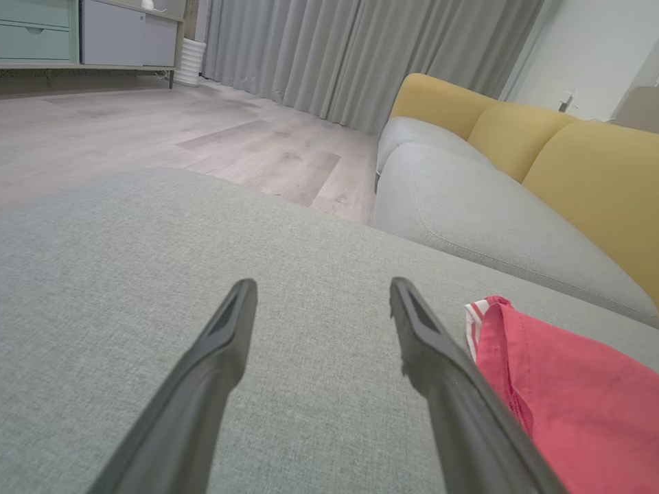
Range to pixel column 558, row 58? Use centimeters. 234.8 cm
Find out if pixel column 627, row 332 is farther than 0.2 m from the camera yes
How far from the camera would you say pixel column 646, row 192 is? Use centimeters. 86.8 cm
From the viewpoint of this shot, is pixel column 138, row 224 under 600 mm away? yes
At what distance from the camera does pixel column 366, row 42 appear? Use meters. 3.304 m
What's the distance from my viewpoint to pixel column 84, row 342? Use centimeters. 18.7 cm
